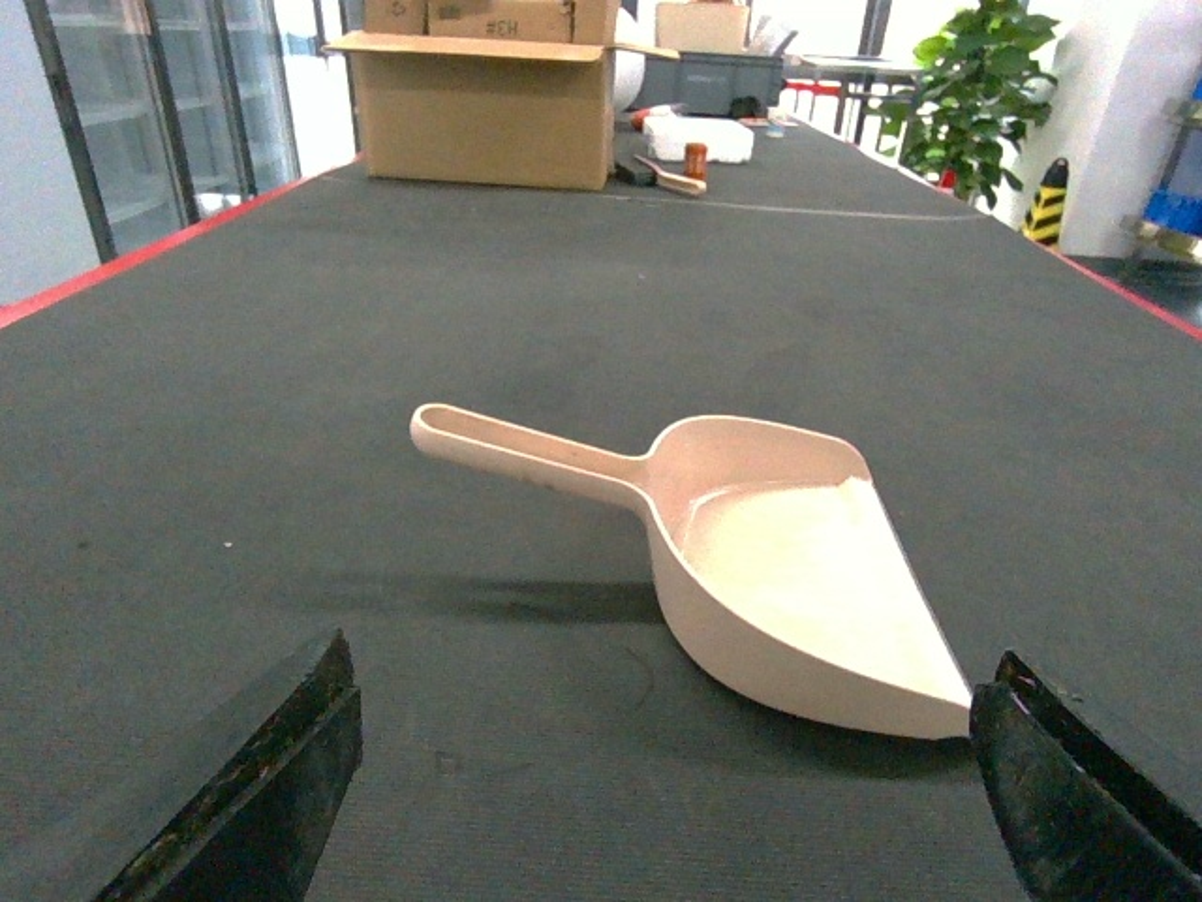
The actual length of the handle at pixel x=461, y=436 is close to 4.6 inches.
